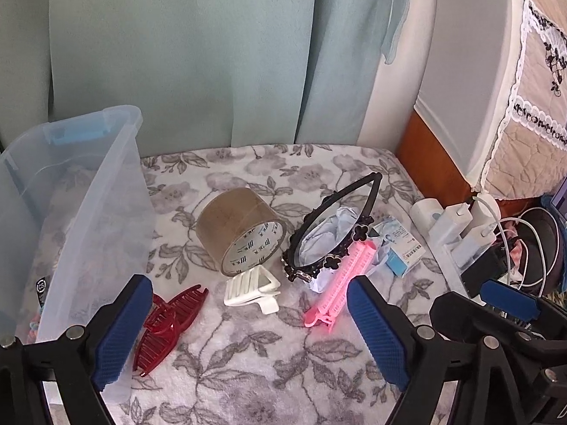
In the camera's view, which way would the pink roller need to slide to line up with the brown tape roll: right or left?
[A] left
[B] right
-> [A] left
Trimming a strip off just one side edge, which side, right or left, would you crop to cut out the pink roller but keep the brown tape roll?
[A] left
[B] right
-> [B] right
